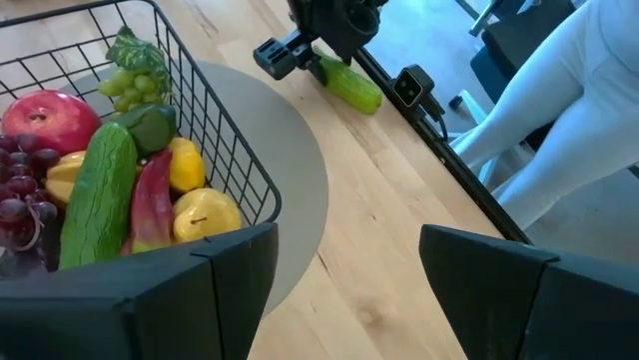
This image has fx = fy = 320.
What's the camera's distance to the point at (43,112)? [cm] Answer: 31.1
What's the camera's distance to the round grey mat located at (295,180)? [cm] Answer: 41.1
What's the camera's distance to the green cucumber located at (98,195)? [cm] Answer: 25.7
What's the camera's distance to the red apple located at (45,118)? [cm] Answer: 31.1
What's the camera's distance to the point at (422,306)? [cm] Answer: 37.7
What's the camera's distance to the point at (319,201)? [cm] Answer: 40.5
